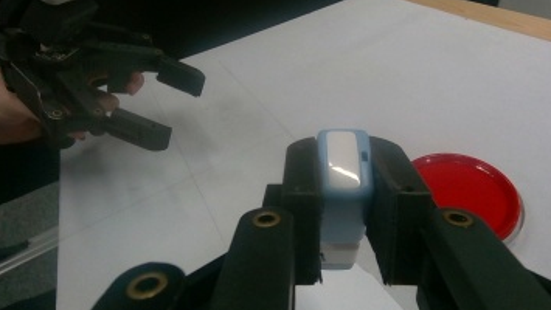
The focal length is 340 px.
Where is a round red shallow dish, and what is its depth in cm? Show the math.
Position in the image: (467, 185)
Edge pixels: (416, 159), (521, 216)
Span in pixels = √((521 - 416)² + (216 - 159)²) = 119 px
Real span ≈ 7.2 cm
Distance = focal length × real span / span in pixels = 340 × 7.2 / 119 = 20.6 cm
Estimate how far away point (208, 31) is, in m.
0.59
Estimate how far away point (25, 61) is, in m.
0.22
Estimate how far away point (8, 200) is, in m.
1.20
